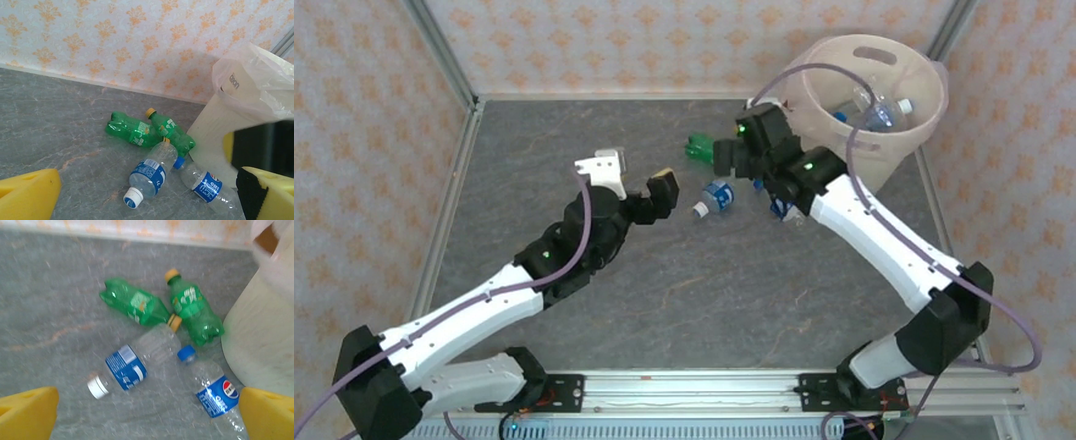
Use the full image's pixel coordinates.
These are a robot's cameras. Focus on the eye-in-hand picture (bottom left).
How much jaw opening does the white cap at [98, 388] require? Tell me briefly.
I'd put it at 2.0 cm.
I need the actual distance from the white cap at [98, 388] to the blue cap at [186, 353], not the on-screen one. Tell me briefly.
Around 15.2 cm, point to point.
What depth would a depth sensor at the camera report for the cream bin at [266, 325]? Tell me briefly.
The depth is 19.8 cm.
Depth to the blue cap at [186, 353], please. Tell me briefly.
Its depth is about 30.3 cm.
